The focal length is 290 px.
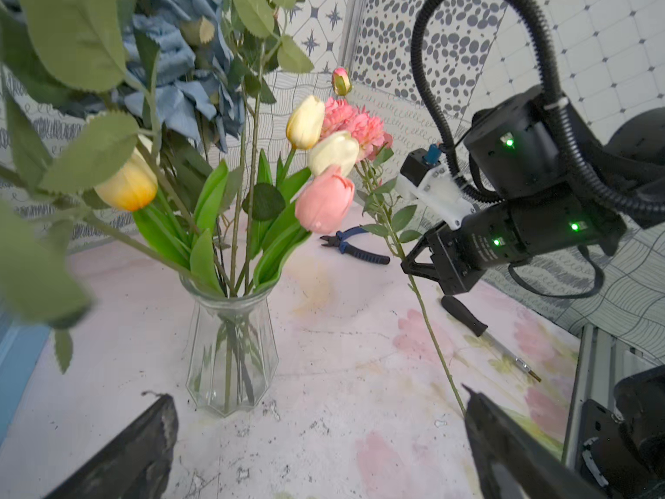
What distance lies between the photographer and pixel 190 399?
351 millimetres

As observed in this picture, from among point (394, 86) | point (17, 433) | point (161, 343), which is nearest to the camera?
point (17, 433)

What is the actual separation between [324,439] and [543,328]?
47.9 centimetres

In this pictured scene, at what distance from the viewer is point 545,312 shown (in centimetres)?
67.0

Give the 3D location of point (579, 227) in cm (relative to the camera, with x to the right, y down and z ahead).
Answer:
(19.4, -1.6, 23.8)

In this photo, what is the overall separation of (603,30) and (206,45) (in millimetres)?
601

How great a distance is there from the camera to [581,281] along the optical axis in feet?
1.99

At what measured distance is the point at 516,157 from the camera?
229 millimetres

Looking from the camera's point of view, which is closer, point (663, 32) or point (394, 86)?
point (663, 32)

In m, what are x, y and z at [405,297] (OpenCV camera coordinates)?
(0.139, 0.085, 0.569)

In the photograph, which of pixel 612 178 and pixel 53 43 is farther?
pixel 612 178

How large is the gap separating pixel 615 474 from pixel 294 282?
470 millimetres

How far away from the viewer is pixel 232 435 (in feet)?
1.09

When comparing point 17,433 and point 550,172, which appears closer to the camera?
point 550,172

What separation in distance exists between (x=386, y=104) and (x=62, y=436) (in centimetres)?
81.3

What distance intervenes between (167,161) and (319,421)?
12.58 inches

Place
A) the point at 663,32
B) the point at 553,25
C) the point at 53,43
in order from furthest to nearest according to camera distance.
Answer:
the point at 553,25 → the point at 663,32 → the point at 53,43

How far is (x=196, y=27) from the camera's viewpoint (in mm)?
223

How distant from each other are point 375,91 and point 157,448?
0.82 metres

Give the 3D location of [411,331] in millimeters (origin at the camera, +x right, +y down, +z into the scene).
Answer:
(134, 130, 507)

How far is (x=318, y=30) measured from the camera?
0.68 m

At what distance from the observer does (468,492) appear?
34.2 centimetres

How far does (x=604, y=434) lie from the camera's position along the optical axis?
37.1 centimetres
